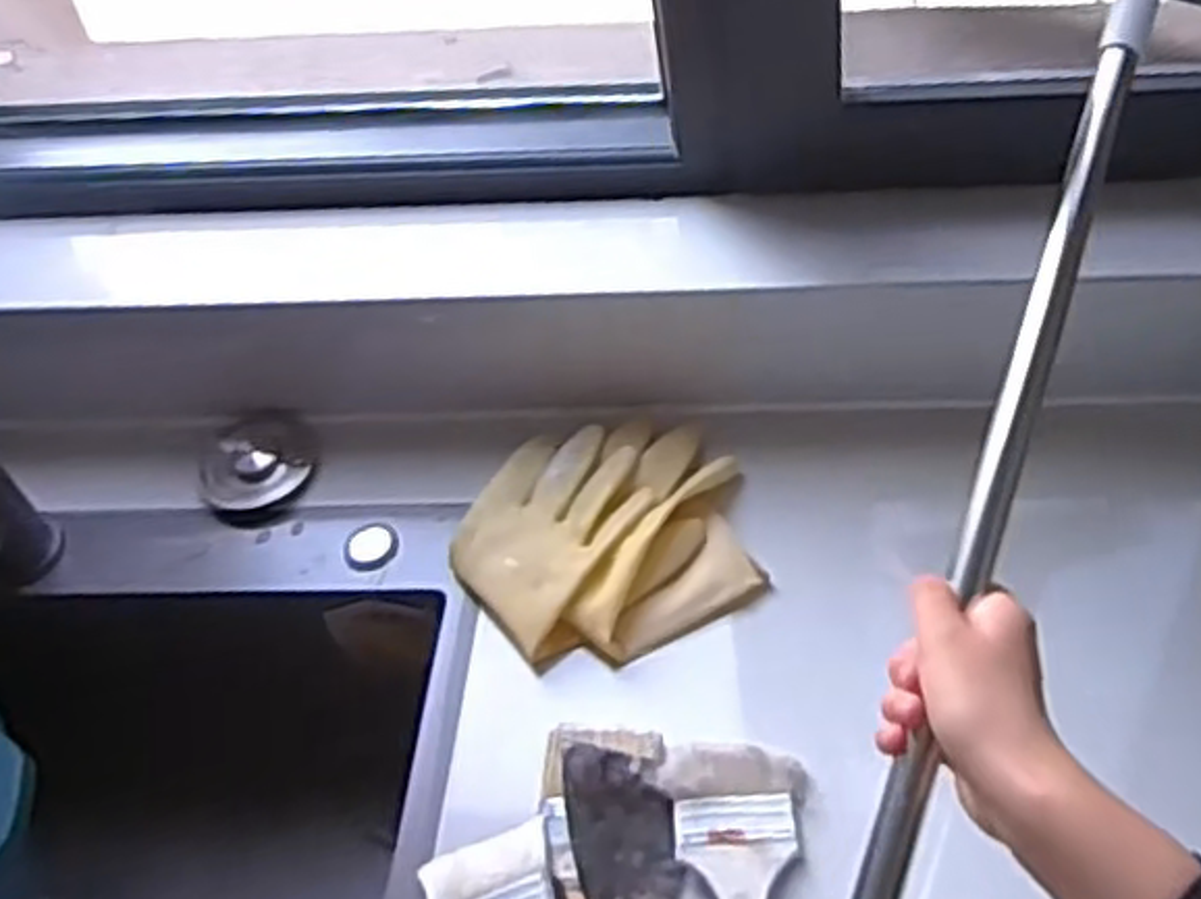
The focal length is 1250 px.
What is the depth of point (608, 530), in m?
0.841
